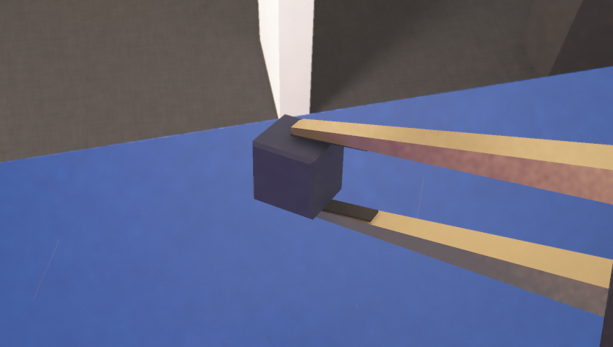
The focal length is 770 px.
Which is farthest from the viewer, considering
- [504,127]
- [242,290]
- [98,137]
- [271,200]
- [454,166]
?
[98,137]

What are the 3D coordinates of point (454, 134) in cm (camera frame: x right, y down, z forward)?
(4.8, -1.2, 24.9)

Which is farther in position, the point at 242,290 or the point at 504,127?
the point at 504,127

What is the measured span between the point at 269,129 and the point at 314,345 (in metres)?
0.129

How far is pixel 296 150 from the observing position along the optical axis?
0.883 ft

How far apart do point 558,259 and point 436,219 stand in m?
0.152

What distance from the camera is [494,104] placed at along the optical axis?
441 millimetres

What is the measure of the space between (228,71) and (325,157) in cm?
135.4

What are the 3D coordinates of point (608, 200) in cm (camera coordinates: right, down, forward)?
(8.7, 0.8, 22.1)

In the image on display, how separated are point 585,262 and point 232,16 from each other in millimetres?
1500

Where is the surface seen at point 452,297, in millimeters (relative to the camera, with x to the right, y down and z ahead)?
(71, 61, 378)

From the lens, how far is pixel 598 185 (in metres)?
0.221

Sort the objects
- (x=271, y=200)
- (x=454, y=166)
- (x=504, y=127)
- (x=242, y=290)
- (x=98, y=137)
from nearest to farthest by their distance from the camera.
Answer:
(x=454, y=166) < (x=271, y=200) < (x=242, y=290) < (x=504, y=127) < (x=98, y=137)

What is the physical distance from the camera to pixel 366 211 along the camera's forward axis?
28.0cm

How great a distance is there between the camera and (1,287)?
37.6 centimetres

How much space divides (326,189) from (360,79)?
1.333m

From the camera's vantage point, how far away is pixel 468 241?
10.29 inches

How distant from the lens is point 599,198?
22.2cm

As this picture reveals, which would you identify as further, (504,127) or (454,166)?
(504,127)

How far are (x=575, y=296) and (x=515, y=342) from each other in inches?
5.17

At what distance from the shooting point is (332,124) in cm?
26.9

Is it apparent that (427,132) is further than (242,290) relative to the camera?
No

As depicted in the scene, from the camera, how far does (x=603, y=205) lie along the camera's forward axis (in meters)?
0.407
